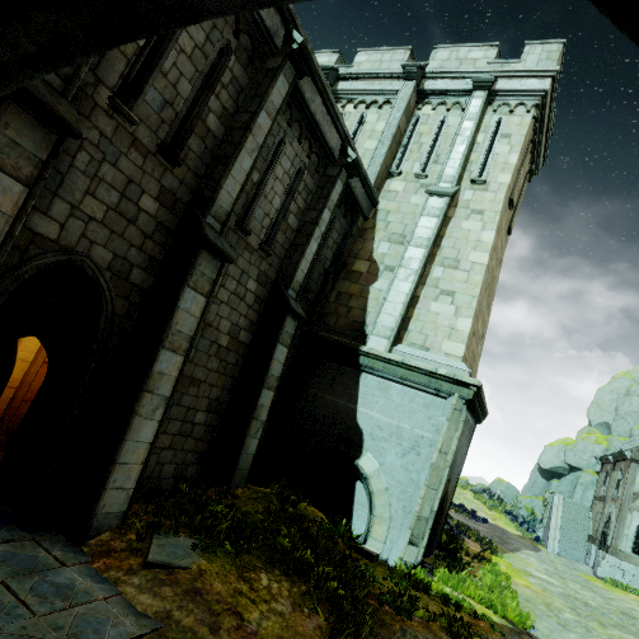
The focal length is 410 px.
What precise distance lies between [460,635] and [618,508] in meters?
22.9

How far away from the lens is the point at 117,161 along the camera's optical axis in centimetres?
672

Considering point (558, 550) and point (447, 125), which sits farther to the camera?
point (558, 550)

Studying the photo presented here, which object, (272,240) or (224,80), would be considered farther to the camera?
(272,240)

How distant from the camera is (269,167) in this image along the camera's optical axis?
973 centimetres

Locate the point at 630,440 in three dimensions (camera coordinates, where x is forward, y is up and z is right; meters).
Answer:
(28.99, -9.26, 23.96)

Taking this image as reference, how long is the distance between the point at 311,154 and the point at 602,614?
16770mm

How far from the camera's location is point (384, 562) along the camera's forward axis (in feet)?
30.9

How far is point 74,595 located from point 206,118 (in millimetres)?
7690

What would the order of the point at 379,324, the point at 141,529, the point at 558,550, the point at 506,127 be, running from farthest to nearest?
1. the point at 558,550
2. the point at 506,127
3. the point at 379,324
4. the point at 141,529

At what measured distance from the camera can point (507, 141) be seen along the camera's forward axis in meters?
12.9

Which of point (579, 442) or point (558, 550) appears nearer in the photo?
point (558, 550)

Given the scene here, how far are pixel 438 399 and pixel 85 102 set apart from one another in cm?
919

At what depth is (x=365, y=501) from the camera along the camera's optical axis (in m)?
10.4

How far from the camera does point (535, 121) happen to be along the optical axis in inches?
526

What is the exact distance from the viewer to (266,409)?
394 inches

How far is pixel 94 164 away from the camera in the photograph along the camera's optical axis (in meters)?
6.43

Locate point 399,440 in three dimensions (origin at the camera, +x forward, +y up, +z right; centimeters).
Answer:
(1031, -315, 212)

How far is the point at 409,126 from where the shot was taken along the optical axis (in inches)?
578

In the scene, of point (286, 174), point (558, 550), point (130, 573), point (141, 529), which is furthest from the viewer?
point (558, 550)

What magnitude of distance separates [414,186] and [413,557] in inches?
437

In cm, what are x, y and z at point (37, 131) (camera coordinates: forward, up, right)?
(510, 217, -324)

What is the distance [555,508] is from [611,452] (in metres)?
6.07
